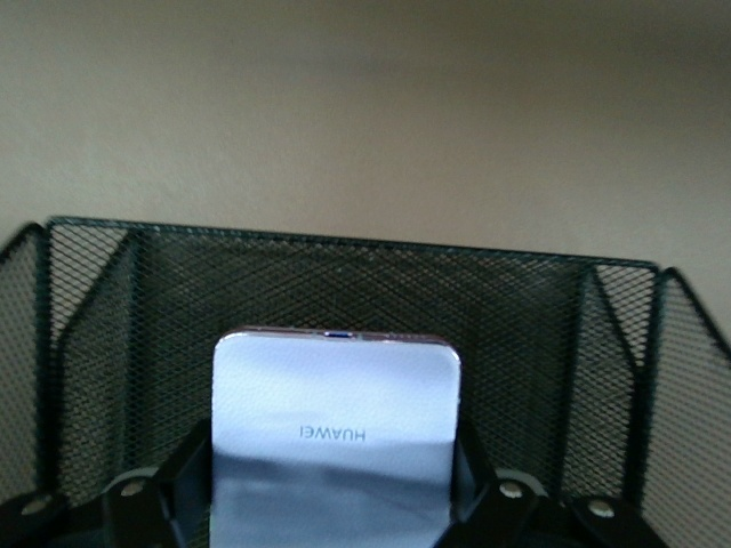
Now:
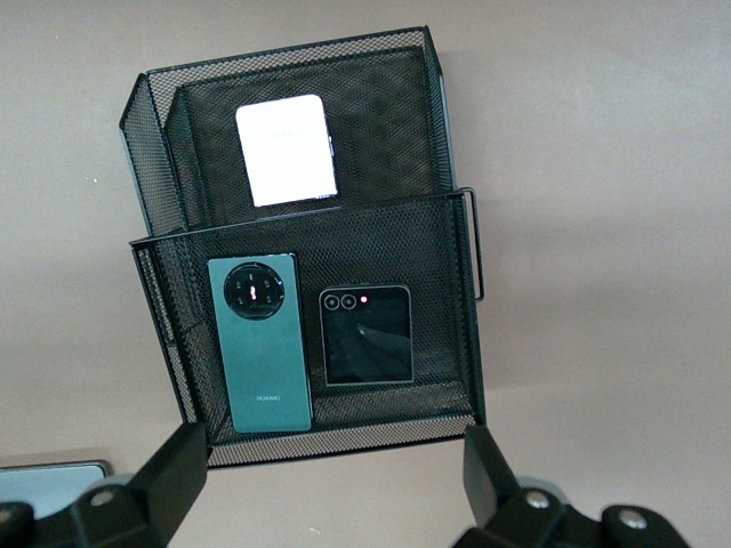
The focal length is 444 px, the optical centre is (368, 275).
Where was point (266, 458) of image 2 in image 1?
out of view
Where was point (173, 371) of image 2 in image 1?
out of view
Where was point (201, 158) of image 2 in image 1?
[141, 360]
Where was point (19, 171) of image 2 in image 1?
out of view
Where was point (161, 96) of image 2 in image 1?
[78, 264]
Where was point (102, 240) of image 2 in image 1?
out of view
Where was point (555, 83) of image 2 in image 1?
out of view
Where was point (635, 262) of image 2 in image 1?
out of view
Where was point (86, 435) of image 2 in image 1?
out of view
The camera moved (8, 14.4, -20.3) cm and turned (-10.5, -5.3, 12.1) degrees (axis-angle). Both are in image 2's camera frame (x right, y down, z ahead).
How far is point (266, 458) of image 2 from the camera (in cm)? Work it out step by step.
Match in image 1: out of view, so can't triangulate
Estimated depth ≈ 36.7 cm
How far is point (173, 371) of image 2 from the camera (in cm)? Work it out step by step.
Match in image 1: out of view, so can't triangulate
Estimated depth ≈ 35.2 cm
